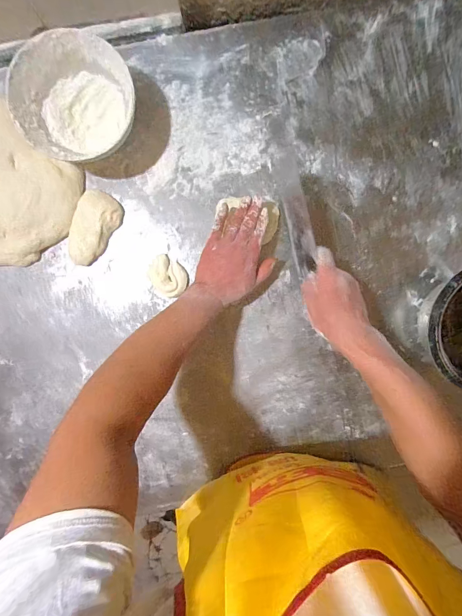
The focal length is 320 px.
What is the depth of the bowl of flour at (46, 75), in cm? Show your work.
Endpoints: (70, 28), (70, 161)
Physical size ≈ 19.6 cm
Size in pixels = 161 - 28 = 133 px
Distance = focal length * physical size / size in pixels = 320 * 19.6 / 133 = 47.2 cm
